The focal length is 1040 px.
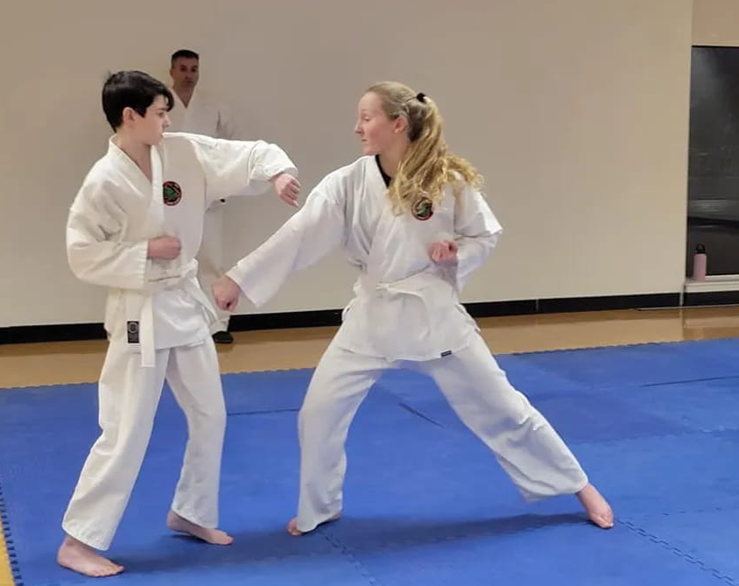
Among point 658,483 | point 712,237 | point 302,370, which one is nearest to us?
point 658,483

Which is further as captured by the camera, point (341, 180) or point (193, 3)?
point (193, 3)

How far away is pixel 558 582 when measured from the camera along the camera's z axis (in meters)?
2.93

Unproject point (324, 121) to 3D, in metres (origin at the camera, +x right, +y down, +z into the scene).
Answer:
(-0.31, -1.18, 7.18)

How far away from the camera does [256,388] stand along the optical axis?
17.9 ft

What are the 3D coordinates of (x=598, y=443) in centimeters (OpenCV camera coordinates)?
(96, 63, 437)

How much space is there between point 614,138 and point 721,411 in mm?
3510

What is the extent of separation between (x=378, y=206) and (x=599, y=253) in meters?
5.06

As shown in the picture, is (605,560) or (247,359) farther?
(247,359)

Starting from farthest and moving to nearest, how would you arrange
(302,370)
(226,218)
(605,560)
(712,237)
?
(712,237)
(226,218)
(302,370)
(605,560)

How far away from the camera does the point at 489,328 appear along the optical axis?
736 centimetres

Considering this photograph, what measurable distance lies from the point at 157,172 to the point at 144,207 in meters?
0.11

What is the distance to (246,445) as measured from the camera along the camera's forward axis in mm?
4395

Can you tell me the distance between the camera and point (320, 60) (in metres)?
7.10

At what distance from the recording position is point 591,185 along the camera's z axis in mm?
7914

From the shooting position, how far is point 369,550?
3.19m

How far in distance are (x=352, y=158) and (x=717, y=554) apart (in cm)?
463

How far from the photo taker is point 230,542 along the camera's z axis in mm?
3258

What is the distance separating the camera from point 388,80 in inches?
287

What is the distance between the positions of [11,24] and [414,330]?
4328 millimetres

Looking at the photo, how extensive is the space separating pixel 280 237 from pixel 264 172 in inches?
8.4

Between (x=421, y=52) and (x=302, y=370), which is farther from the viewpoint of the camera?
(x=421, y=52)

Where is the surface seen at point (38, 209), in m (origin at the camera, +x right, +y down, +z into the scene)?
(-2.11, -0.53, 6.62)
